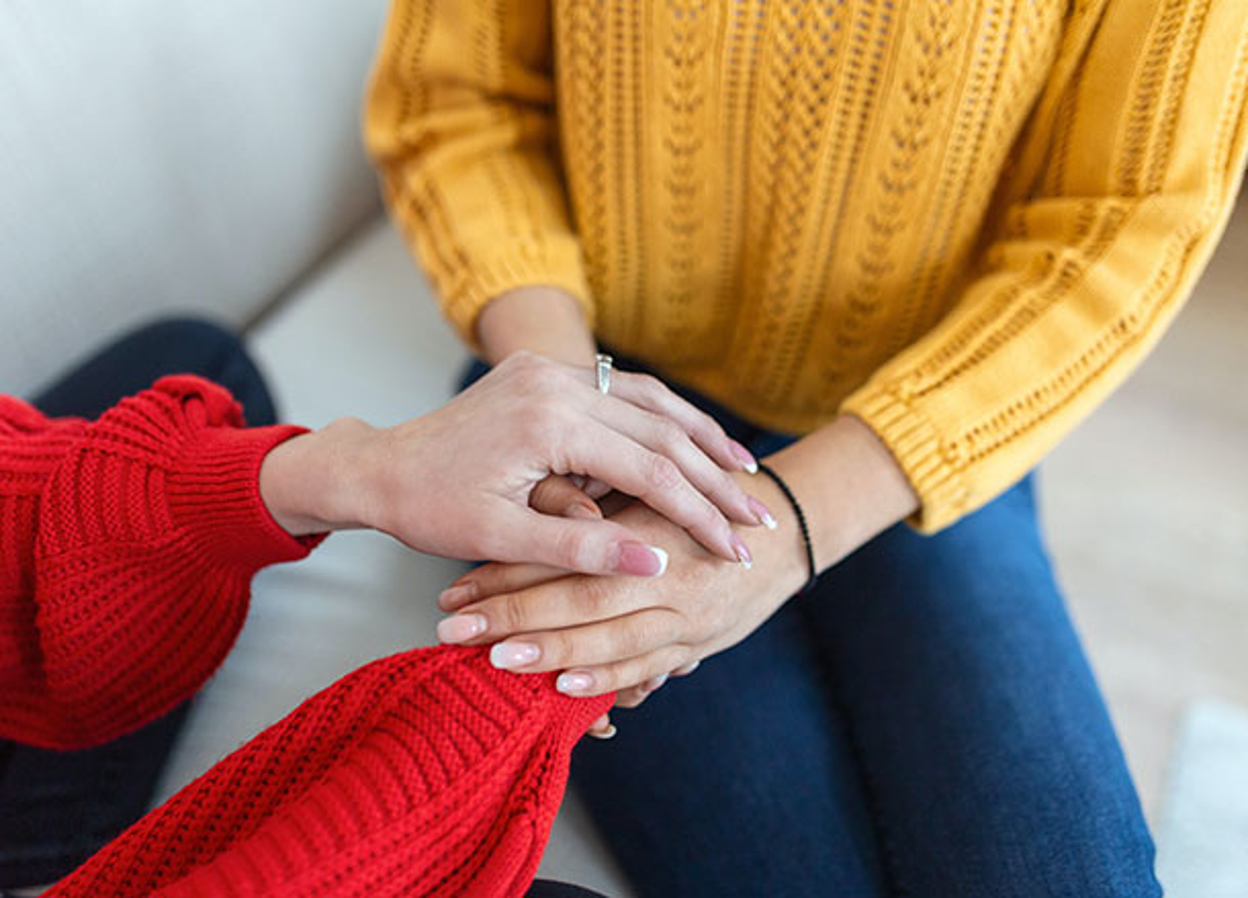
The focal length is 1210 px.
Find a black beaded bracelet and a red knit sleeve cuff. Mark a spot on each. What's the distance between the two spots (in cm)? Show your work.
Black beaded bracelet: pixel (800, 520), depth ≈ 56.7 cm
Red knit sleeve cuff: pixel (232, 498), depth ≈ 52.4 cm
Difference in the image plane ≈ 25.4 cm
Depth difference = 56.7 − 52.4 = 4.3 cm
Total distance = √(difference in the image plane² + depth difference²) = √(25.4² + 4.3²) = 25.8 cm
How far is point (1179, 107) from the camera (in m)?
0.54
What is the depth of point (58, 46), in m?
0.67
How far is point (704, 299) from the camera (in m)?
0.70
